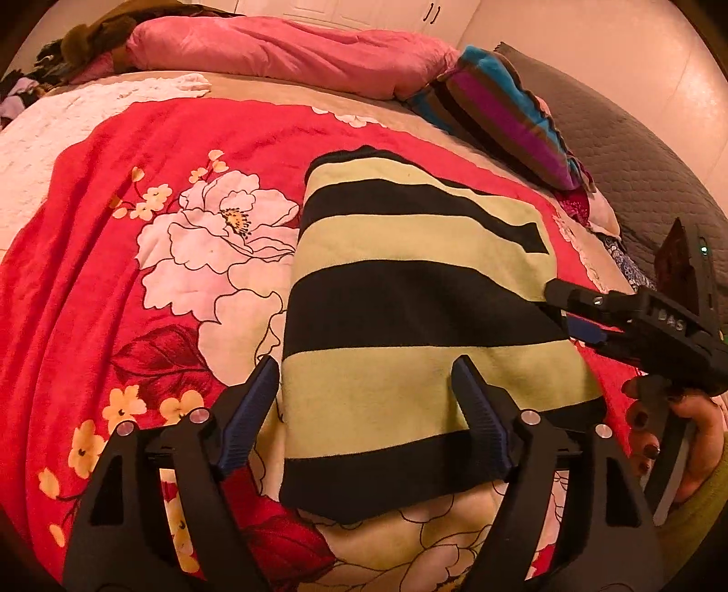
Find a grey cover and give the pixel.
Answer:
[637,150]

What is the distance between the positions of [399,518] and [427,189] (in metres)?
0.202

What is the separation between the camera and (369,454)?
0.300ft

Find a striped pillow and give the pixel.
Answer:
[505,114]

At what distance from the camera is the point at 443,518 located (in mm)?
111

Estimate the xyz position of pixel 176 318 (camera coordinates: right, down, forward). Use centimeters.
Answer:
(-10.7, 1.6, 13.4)

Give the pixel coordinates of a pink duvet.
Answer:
(282, 50)

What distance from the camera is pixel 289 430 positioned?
0.094 meters

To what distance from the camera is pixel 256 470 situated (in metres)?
0.105

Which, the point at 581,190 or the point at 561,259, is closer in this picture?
the point at 561,259

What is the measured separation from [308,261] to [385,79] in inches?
25.99

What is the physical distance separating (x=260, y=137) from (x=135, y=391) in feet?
0.890

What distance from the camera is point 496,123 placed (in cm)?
55.5

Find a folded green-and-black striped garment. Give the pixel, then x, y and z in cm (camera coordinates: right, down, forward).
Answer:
(410,319), at (2.0, 1.3, 12.1)

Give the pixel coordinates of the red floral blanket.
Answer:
(114, 205)

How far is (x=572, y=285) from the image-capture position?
0.148m

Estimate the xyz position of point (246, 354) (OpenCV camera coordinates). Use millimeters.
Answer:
(-64, 35, 141)

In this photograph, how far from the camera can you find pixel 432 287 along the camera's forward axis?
0.425ft

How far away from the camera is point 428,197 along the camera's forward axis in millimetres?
172

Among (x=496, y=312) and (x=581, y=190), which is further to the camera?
(x=581, y=190)

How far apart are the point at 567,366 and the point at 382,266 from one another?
12.3cm

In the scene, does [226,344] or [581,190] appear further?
[581,190]
